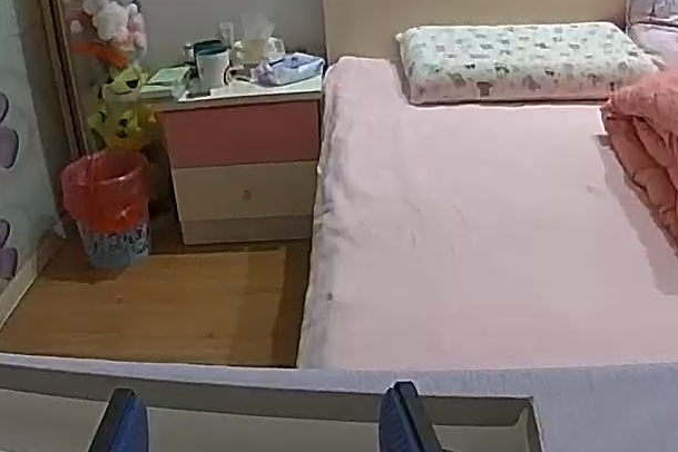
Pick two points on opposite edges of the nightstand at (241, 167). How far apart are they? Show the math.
Actual span ≈ 46.5 cm
Opposite edges: (237, 81), (245, 240)
Span in the image = √((245 − 237)² + (240 − 81)²) = 159 px
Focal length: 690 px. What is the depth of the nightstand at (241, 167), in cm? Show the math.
Distance from the camera = focal length × actual span ÷ span in the image = 690 × 46.5 ÷ 159 = 201.8 cm
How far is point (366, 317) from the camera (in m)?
0.90
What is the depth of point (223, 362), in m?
1.55
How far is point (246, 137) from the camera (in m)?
1.89
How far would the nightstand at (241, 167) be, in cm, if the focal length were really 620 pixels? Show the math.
Distance from the camera = focal length × actual span ÷ span in the image = 620 × 46.5 ÷ 159 = 181.3 cm
